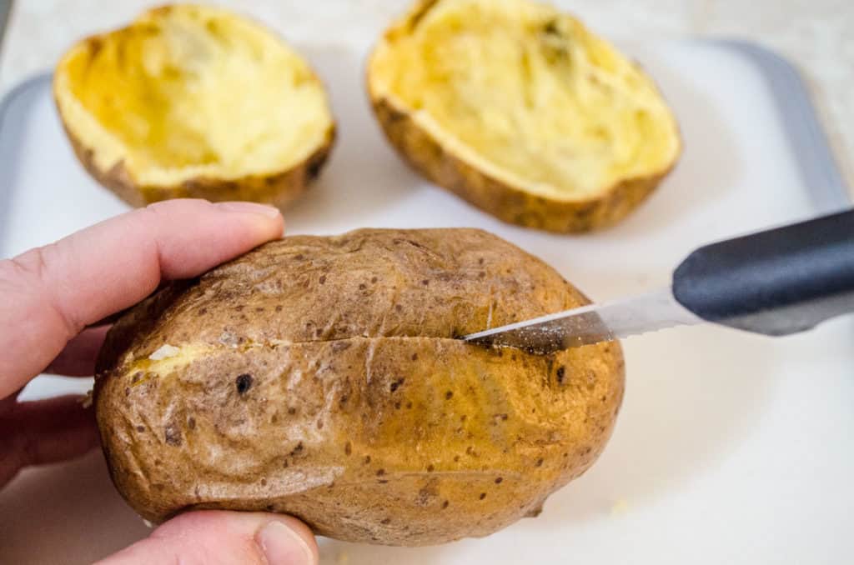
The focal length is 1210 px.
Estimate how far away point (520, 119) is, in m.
0.380
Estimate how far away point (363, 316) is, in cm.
25.4
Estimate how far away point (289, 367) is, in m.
0.248
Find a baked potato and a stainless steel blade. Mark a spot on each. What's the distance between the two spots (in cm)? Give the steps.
Baked potato: at (354, 387), depth ≈ 24.8 cm
Stainless steel blade: at (591, 324), depth ≈ 25.6 cm
Offset across the image ≈ 5.1 cm
Depth offset = 25.6 - 24.8 = 0.8 cm
Straight-line distance = √(offset across the image² + depth offset²) = √(5.1² + 0.8²) = 5.2 cm
